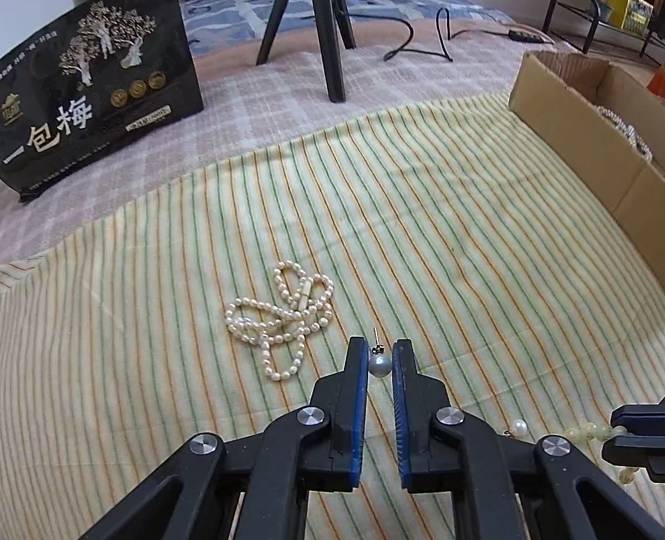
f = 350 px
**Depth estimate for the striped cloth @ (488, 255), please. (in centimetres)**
18.6cm

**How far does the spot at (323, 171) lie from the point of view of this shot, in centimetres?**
22.9cm

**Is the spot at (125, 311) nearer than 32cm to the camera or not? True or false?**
True

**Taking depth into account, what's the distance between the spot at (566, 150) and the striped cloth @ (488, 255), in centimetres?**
13.7cm

